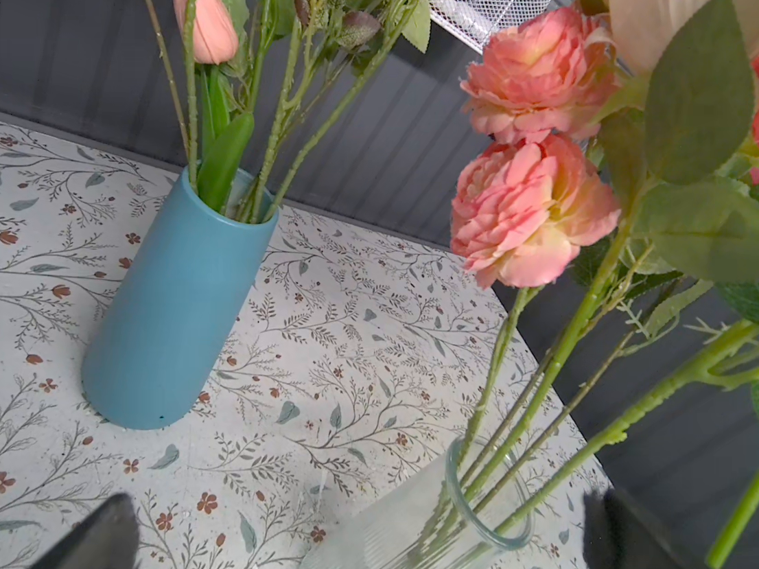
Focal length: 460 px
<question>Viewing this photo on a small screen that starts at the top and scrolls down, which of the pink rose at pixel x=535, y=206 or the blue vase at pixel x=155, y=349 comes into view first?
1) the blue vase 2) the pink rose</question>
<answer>2</answer>
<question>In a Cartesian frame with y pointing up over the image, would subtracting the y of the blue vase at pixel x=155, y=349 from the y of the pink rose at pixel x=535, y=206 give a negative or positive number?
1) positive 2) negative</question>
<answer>1</answer>
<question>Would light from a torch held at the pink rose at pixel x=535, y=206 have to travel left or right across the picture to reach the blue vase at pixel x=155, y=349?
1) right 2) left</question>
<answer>2</answer>
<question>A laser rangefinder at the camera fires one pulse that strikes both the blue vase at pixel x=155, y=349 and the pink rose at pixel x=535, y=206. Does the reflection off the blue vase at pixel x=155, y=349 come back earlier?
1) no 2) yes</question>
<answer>1</answer>
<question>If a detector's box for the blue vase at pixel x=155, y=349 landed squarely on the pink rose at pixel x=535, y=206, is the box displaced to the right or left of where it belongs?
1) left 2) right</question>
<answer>2</answer>
